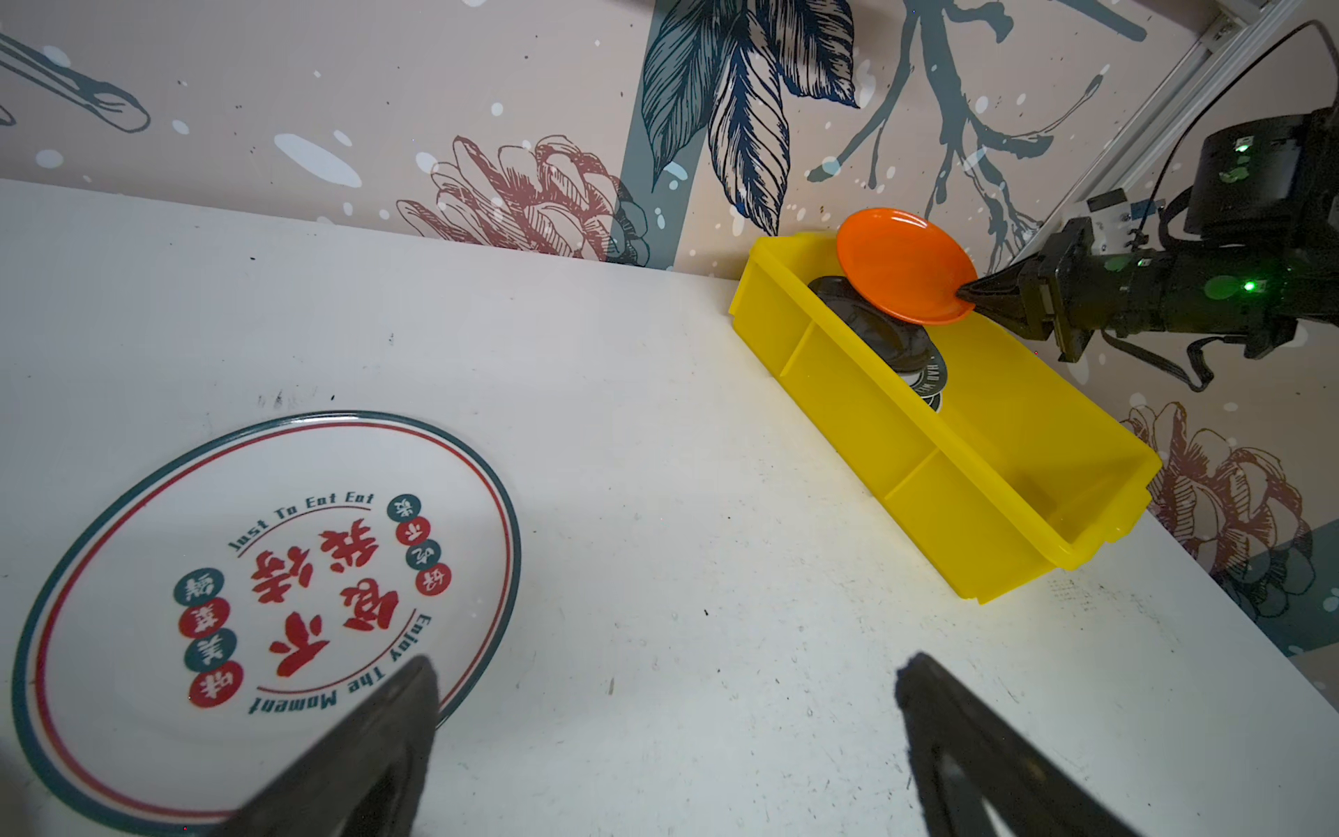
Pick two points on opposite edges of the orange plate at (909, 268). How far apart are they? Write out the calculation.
Real size ≈ 13.3 cm
Opposite edges: (839, 231), (955, 292)
Size in pixels = √((955 − 839)² + (292 − 231)²) = 131 px
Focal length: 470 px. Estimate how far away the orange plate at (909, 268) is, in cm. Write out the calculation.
Distance = focal length × real size / size in pixels = 470 × 13.3 / 131 = 47.7 cm
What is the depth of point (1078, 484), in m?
0.474
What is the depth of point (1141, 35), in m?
0.537
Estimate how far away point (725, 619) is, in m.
0.312
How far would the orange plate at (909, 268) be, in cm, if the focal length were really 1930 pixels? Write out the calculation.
Distance = focal length × real size / size in pixels = 1930 × 13.3 / 131 = 195.9 cm
